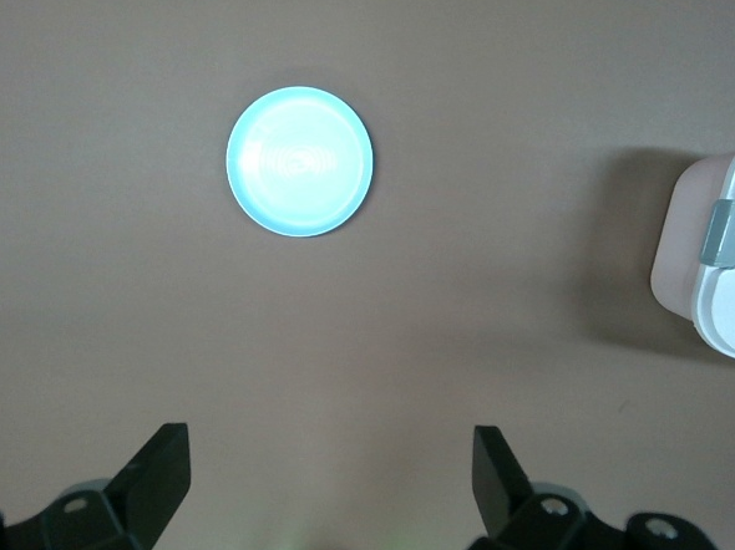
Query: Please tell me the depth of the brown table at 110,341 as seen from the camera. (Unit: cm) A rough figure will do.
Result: 66 centimeters
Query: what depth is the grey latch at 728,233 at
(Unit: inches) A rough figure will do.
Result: 18 inches
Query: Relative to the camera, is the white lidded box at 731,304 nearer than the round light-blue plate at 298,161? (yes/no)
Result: yes
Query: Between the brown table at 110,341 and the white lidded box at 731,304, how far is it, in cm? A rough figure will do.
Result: 74 centimeters
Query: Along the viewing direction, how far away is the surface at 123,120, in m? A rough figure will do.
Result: 0.62 meters
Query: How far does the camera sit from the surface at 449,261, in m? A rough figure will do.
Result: 0.63 meters
